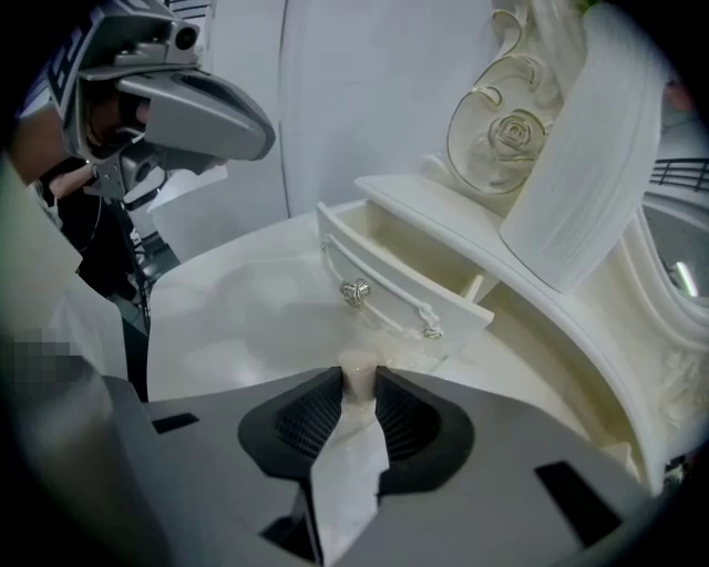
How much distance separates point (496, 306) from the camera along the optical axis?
0.19 metres

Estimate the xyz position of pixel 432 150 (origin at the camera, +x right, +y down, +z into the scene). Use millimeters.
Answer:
(123, -224, 217)

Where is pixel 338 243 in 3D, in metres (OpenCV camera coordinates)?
(-0.016, -0.037, 0.139)

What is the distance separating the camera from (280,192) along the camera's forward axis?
0.69 m

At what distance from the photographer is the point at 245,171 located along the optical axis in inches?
21.10

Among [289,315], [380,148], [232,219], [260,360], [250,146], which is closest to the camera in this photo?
[250,146]

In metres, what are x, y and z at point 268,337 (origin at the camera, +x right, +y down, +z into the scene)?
(-0.082, 0.047, 0.142)

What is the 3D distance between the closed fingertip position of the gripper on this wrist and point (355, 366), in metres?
0.01

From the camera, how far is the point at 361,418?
114 mm

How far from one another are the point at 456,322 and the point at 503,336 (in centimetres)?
13.4

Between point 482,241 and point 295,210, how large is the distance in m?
0.81

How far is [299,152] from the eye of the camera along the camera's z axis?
49.1 cm

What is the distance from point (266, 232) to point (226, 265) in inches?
3.38

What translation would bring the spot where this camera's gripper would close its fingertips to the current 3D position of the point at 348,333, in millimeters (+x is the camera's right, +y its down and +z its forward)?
(-1, -9, 46)

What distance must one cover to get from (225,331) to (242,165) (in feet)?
2.41

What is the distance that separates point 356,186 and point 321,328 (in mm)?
159

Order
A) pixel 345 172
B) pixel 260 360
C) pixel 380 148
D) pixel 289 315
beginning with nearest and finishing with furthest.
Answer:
pixel 260 360
pixel 289 315
pixel 380 148
pixel 345 172

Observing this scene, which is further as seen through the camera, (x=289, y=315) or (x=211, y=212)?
(x=211, y=212)

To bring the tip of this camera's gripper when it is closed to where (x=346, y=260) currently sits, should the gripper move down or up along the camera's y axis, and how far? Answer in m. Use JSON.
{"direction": "up", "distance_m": 0.075}

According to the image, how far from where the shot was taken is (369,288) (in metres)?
0.13

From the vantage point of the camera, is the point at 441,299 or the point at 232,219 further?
the point at 232,219

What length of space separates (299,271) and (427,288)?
0.497 ft

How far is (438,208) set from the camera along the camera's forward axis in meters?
0.14

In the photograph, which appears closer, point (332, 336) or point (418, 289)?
point (418, 289)

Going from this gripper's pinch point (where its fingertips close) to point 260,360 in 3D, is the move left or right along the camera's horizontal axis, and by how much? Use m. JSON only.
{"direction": "left", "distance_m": 0.076}

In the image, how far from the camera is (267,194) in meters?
0.66

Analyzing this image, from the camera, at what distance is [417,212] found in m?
0.13
